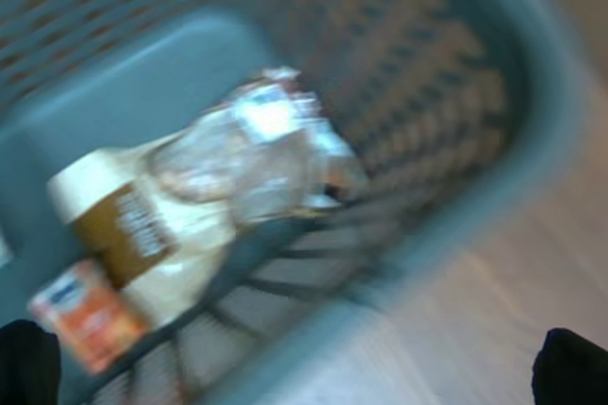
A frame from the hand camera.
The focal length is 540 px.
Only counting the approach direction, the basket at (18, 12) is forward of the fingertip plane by 11.7 inches.
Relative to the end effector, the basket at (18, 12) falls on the left.
